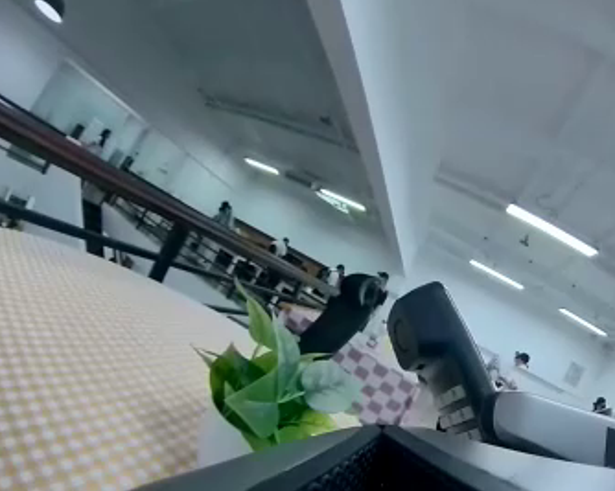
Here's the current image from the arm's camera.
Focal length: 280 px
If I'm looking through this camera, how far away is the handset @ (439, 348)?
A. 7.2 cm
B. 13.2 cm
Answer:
B.
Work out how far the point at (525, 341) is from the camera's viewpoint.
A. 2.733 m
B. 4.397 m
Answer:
B.
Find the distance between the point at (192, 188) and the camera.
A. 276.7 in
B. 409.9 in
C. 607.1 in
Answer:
A.
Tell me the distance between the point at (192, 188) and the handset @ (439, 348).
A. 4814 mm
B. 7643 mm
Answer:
B.
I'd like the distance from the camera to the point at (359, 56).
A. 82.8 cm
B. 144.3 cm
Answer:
B.
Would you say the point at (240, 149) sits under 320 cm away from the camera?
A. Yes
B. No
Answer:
B.
